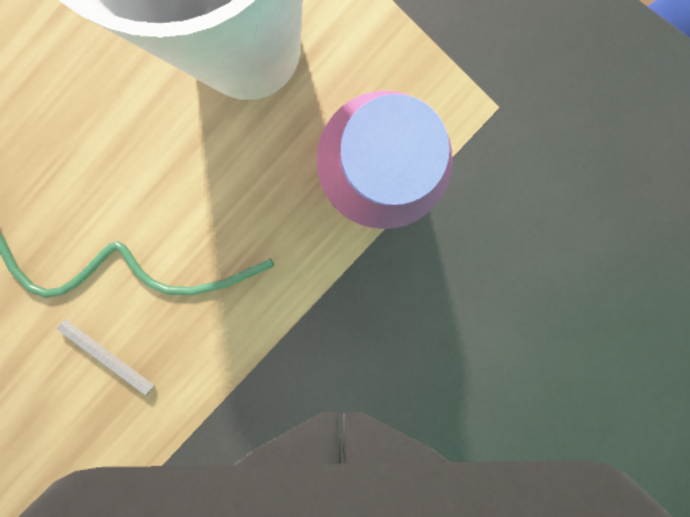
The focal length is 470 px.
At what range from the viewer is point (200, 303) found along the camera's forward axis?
231mm

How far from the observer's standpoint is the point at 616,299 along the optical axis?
0.768 ft

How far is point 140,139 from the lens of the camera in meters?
0.222

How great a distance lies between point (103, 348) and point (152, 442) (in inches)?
2.13

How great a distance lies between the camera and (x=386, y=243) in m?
0.229

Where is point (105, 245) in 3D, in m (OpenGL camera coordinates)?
(-0.115, 0.006, -0.227)

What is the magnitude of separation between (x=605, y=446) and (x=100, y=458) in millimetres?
258

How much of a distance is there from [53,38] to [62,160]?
0.183 ft

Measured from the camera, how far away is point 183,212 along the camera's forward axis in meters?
0.226

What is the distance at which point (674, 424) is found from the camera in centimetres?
24.1

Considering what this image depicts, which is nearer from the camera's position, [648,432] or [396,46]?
[396,46]

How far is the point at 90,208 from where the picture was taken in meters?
0.225

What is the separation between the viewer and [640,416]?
9.47 inches

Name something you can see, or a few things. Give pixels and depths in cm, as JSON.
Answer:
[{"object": "bottle", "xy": [384, 159], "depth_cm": 13.0}]

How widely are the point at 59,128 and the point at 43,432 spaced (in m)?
0.150

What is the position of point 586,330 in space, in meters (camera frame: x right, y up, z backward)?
(0.121, -0.036, -0.235)
